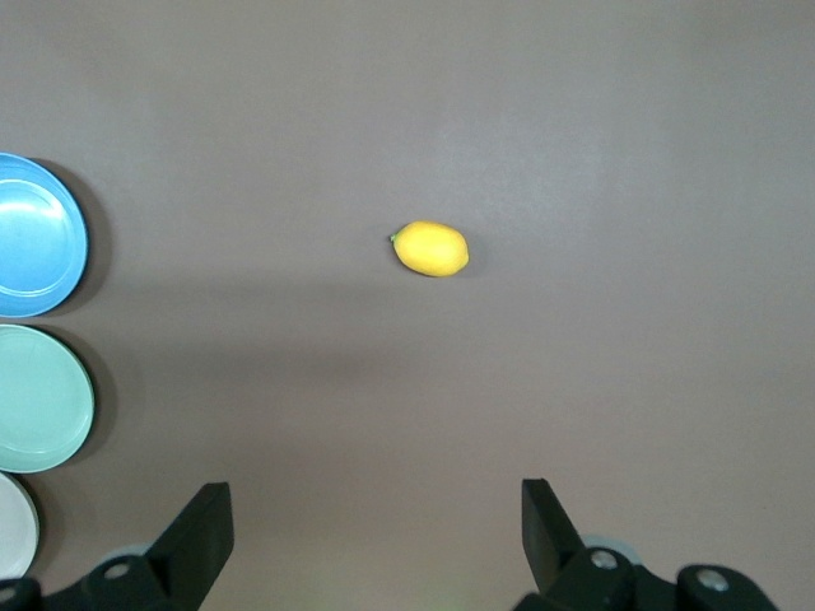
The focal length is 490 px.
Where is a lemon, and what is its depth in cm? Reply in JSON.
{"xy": [428, 247], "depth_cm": 55.6}
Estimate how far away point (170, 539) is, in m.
0.116
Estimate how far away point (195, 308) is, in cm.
62.4
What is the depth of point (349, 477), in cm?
65.6
